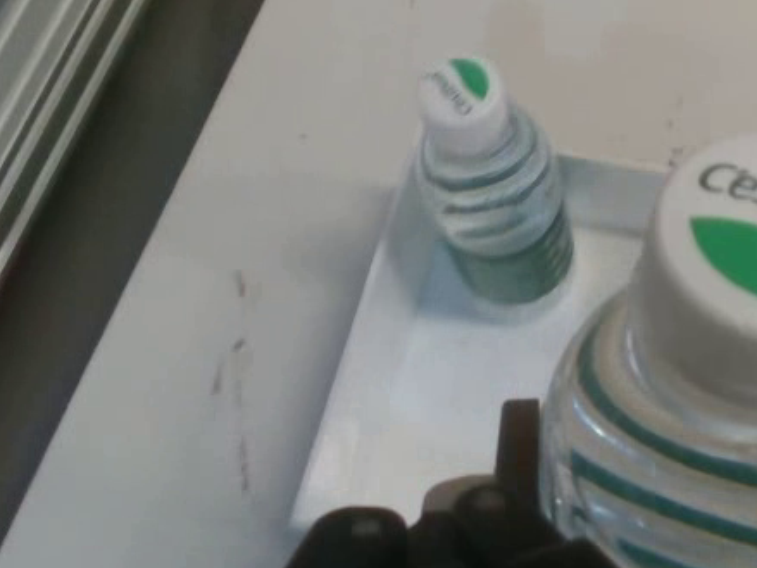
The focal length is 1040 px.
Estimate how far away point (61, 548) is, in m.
0.532
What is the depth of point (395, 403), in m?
0.535
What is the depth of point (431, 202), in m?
0.432
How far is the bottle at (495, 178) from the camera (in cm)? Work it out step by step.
Physical size ~ 5.6 cm
Opposite edges: (429, 206), (553, 154)
Size in pixels = sqrt((553 - 429)**2 + (206 - 154)**2) = 134 px
Distance = focal length * physical size / size in pixels = 1040 * 5.6 / 134 = 43.5 cm
